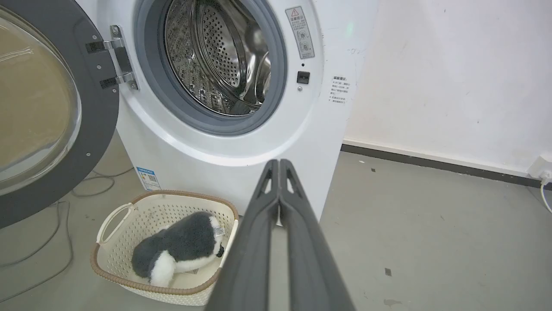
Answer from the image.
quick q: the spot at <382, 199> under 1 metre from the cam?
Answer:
Yes.
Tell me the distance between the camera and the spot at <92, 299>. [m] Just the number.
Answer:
0.496
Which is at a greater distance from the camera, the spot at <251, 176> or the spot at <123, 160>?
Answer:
spot at <123, 160>
